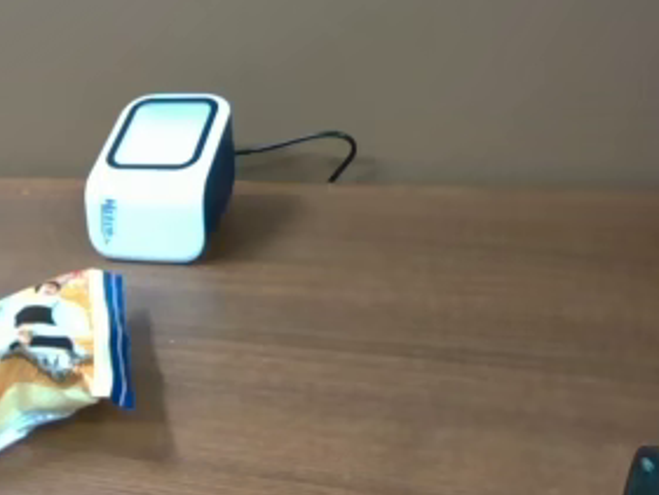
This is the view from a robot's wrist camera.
1. For this image, determine the depth of the surface at (596, 55). Tell me briefly.
Roughly 568 millimeters from the viewpoint.
2. Find the depth of the surface at (526, 10). Answer in a sentence.
The depth is 561 millimeters.
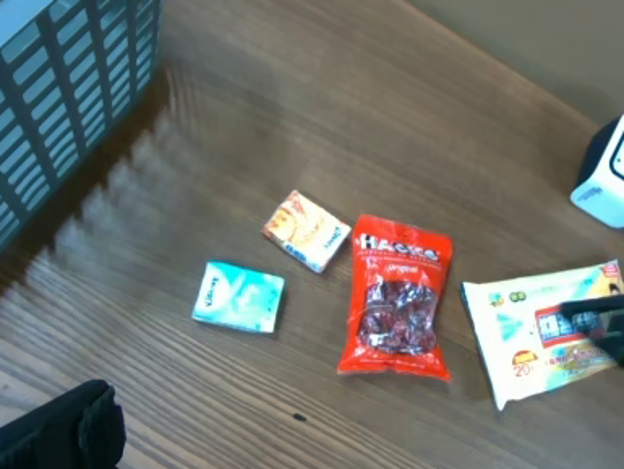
3. For this image, determine the depth of the surface at (414, 112). Tell me briefly.
Roughly 633 millimeters from the viewpoint.
4. Find the depth of the surface at (76, 219). Answer in a sentence.
The depth is 524 millimeters.
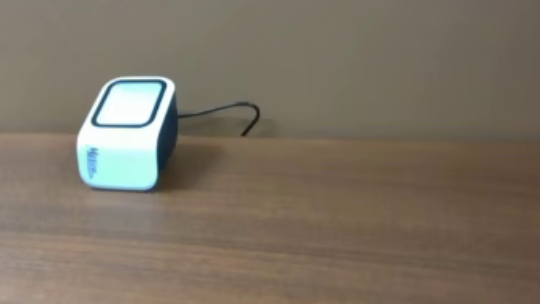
5. For this image, determine the depth of the surface at (7, 98). Tell me briefly.
Roughly 670 millimeters from the viewpoint.
6. Find the depth of the surface at (339, 287). Answer in a sentence.
The depth is 389 millimeters.
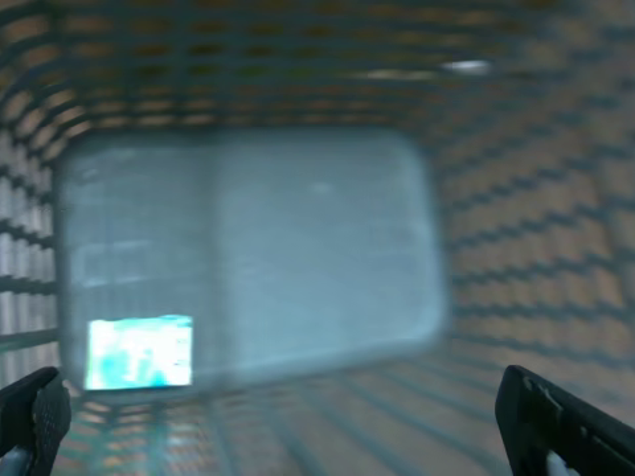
7. For this image, determine the depth of the surface at (516, 56). Tell me briefly.
Roughly 333 millimeters from the viewpoint.
8. Find the depth of the surface at (131, 427). Answer in a sentence.
The depth is 270 millimeters.
